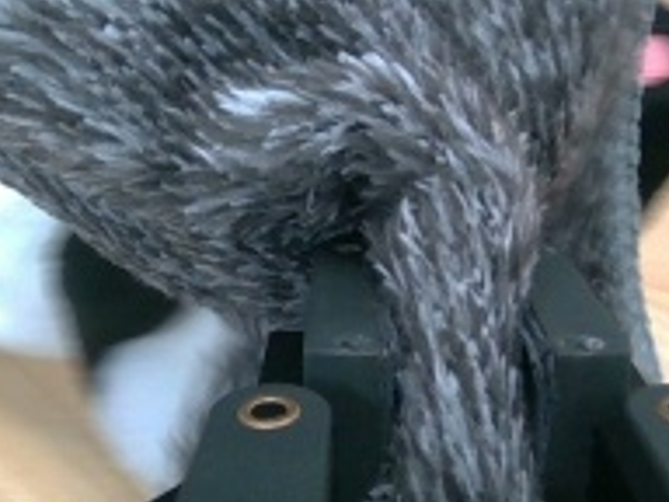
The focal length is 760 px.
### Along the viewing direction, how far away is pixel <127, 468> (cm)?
24.0 cm

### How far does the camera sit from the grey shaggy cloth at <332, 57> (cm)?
9.4 cm

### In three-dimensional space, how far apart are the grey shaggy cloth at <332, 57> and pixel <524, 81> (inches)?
1.0 in

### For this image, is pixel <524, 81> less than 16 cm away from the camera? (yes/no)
yes

